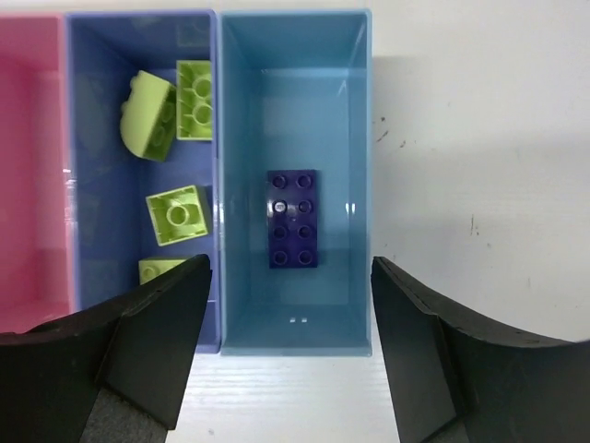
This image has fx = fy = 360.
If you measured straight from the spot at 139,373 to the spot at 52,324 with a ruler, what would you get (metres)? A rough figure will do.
About 0.02 m.
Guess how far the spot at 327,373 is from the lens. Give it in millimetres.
Close to 250 mm.
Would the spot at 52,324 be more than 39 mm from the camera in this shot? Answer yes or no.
Yes.
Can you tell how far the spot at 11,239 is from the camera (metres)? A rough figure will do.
Looks like 0.23 m.
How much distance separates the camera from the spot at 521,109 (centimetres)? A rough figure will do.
24 cm.
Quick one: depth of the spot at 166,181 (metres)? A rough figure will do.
Its depth is about 0.24 m.
